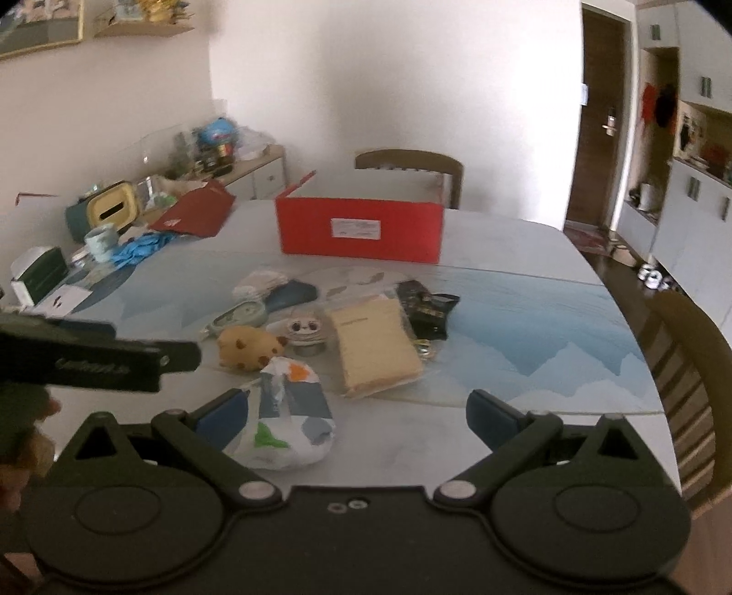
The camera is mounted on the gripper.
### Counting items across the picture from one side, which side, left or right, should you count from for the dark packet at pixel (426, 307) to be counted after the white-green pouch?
left

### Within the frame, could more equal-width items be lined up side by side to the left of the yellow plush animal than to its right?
no

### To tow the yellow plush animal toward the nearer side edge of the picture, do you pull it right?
no

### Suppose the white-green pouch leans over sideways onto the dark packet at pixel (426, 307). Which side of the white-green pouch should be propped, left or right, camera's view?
right

